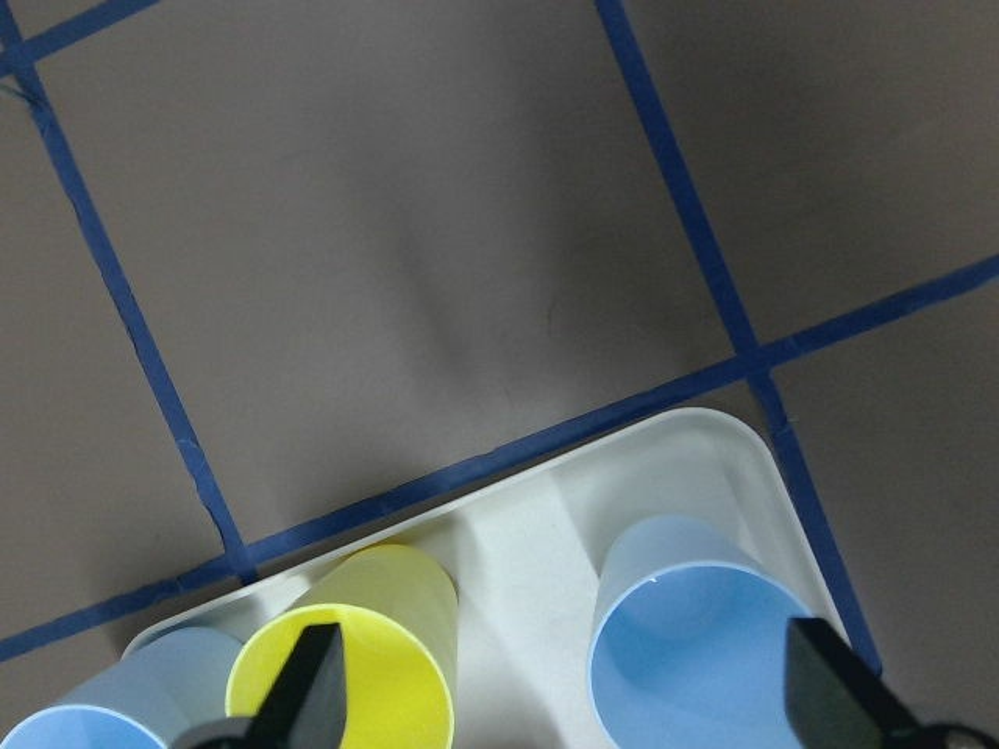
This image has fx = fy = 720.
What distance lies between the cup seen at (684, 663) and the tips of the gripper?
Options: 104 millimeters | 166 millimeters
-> 104 millimeters
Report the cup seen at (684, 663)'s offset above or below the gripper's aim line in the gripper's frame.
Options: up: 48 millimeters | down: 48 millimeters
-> down: 48 millimeters
